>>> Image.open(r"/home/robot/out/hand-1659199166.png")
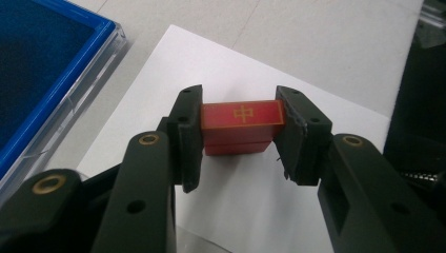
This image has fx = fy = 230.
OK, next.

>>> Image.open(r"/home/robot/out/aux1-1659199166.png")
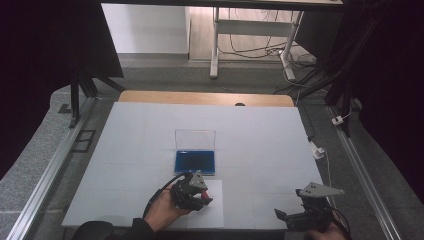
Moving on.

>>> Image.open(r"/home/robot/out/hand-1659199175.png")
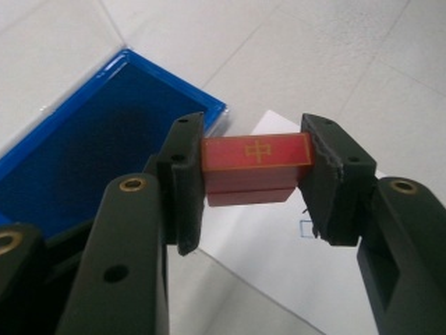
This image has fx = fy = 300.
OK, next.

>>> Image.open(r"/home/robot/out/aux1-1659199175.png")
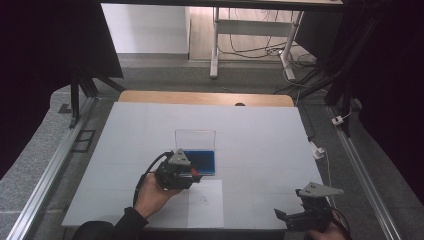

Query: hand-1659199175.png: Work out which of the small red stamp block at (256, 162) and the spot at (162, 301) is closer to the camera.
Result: spot at (162, 301)
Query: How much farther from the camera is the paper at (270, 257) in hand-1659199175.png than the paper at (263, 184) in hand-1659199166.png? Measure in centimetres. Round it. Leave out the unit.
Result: 5
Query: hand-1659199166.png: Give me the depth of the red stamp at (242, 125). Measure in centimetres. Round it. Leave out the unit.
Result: 10
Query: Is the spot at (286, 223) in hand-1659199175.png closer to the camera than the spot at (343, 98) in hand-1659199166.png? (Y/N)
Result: N
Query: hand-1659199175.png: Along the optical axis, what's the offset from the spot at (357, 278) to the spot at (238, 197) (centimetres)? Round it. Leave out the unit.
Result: -5
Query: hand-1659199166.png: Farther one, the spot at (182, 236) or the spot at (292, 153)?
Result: spot at (182, 236)
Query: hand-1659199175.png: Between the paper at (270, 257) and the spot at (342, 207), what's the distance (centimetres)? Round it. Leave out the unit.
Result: 9
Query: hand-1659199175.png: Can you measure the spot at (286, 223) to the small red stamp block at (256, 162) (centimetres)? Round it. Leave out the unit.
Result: 9
